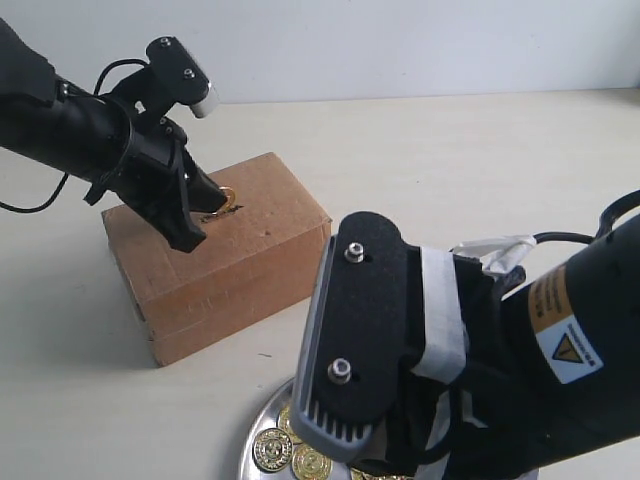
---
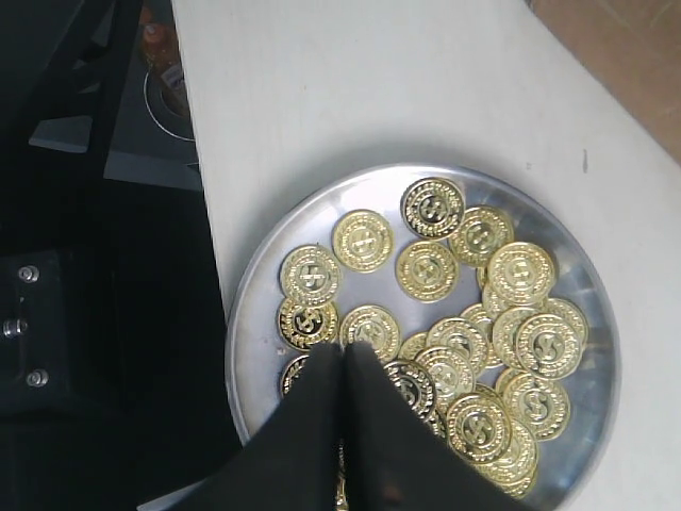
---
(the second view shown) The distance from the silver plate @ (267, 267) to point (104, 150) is 28.2 cm.
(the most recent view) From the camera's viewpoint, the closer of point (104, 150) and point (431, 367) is point (431, 367).
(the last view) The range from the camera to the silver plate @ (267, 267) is 28.7 cm.
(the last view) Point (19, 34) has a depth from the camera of 37.3 cm.
